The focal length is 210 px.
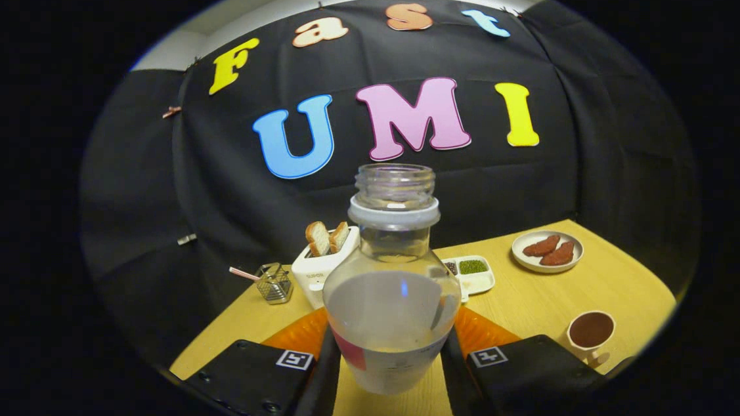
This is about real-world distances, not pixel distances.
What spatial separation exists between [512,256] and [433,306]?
0.513m

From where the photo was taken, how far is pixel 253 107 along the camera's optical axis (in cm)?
66.4

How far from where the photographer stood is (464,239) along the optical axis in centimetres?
70.5

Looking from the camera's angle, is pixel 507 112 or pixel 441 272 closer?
pixel 441 272

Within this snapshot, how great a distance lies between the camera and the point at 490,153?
0.630 metres

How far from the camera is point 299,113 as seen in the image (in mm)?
658

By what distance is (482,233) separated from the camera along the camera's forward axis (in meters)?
0.696

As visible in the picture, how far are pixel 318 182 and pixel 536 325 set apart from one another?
733 mm

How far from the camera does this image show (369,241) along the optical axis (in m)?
0.083

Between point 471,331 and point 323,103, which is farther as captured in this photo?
point 323,103

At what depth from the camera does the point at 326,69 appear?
0.609 m

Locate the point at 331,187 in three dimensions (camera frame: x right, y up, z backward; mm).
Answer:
(-128, 79, -708)

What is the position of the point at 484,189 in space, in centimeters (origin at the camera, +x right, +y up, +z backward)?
(38.8, 7.7, -65.9)

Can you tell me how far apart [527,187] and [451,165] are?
0.328 m

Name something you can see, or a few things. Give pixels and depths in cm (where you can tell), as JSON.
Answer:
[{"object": "wire holder", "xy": [273, 282]}, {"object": "small wooden table", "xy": [538, 296], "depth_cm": 28.3}, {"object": "divided tray", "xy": [473, 273], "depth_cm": 41.9}, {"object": "toaster", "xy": [318, 268], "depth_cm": 34.9}]

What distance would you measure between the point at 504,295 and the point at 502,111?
2.255 feet

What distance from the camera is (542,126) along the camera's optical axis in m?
0.580
